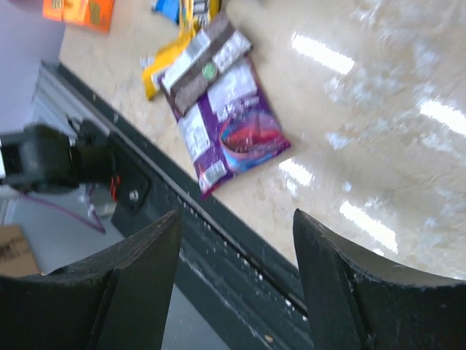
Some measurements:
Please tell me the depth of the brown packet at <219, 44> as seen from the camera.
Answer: around 31.2 cm
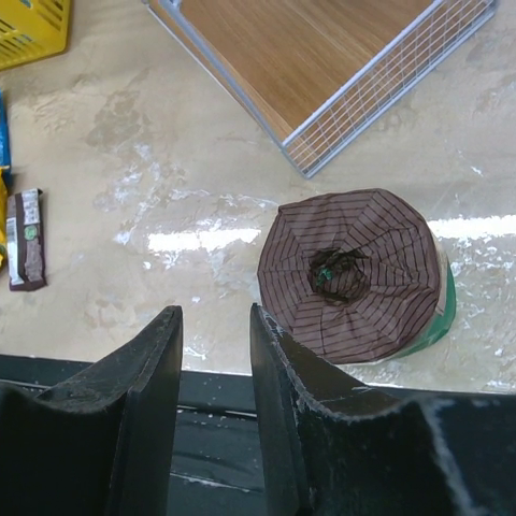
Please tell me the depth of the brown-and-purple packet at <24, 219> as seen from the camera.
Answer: around 52.6 cm
